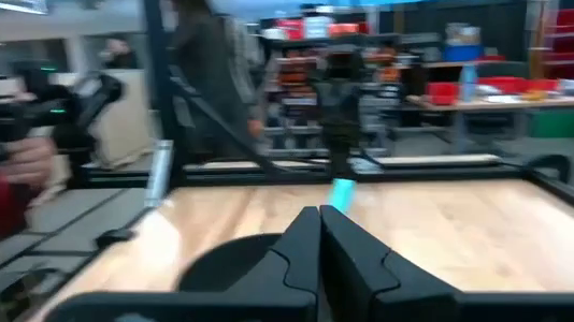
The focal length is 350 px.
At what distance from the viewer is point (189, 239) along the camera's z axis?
528mm

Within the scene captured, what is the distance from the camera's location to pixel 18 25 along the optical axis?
423.1 cm

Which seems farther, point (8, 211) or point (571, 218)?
point (571, 218)

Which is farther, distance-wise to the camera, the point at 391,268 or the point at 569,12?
the point at 569,12

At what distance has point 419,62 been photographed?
8.627 ft

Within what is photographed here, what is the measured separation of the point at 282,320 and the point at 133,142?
4216 millimetres

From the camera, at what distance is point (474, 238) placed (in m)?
0.484

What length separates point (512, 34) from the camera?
367.9 cm

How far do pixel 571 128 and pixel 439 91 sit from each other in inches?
82.58

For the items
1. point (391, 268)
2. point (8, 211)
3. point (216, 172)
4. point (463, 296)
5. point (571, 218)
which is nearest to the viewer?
point (463, 296)

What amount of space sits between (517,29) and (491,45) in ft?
0.963

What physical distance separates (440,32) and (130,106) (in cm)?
349.8

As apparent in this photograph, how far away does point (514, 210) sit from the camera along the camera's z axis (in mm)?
559

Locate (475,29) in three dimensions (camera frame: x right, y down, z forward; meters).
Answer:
(1.984, -1.384, 3.637)

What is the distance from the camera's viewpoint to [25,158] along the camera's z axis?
45.5cm

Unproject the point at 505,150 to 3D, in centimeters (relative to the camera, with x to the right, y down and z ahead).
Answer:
(193.5, -9.0, 306.4)

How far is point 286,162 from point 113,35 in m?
4.406

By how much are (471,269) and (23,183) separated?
0.580 m

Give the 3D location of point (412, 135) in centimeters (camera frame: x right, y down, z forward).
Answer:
(130.6, -26.3, 362.6)

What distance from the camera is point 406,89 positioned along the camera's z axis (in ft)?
8.793

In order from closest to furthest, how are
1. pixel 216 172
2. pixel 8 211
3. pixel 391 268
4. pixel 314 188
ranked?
pixel 391 268, pixel 8 211, pixel 314 188, pixel 216 172

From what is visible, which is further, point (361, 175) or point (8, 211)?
point (361, 175)

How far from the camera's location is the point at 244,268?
0.345m
